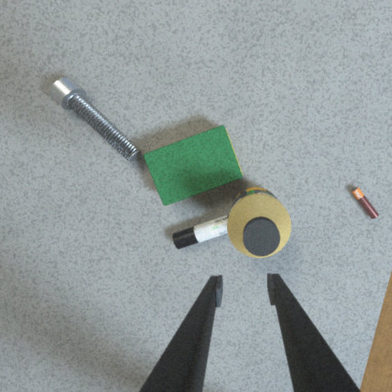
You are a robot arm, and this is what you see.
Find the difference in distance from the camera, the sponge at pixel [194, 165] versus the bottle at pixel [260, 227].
The depth offset of the sponge at pixel [194, 165] relative to the bottle at pixel [260, 227] is 91 millimeters.
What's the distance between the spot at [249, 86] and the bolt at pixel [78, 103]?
The straight-line distance between the spot at [249, 86] and the bolt at pixel [78, 103] is 191 millimeters.
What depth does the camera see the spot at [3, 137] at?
Measured from the camera, the spot at [3, 137] is 374 millimeters away.
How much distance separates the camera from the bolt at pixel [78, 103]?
The camera sees the bolt at pixel [78, 103] at a depth of 327 millimeters.
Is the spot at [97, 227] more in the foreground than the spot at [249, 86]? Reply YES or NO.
NO
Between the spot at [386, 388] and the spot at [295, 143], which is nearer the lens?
Of the spot at [295, 143] and the spot at [386, 388], the one in front from the camera's view is the spot at [295, 143].
